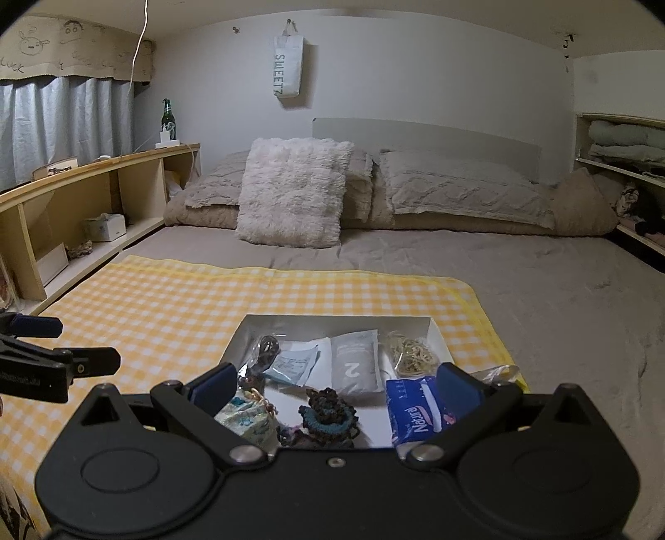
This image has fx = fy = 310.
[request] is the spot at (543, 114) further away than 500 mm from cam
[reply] Yes.
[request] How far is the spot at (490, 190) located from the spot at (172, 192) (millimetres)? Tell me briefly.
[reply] The distance from the spot at (490, 190) to the spot at (172, 192) is 1342 mm.
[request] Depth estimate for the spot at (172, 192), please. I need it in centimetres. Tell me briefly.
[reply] From the lens, the spot at (172, 192) is about 121.6 cm away.
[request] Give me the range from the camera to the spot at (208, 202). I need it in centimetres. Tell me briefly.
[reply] In this image, the depth of the spot at (208, 202) is roughly 103.3 cm.
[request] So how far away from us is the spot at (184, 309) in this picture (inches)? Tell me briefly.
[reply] The spot at (184, 309) lies at roughly 23.8 in from the camera.
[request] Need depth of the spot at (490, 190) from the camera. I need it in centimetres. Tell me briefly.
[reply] The estimated depth of the spot at (490, 190) from the camera is 103.3 cm.
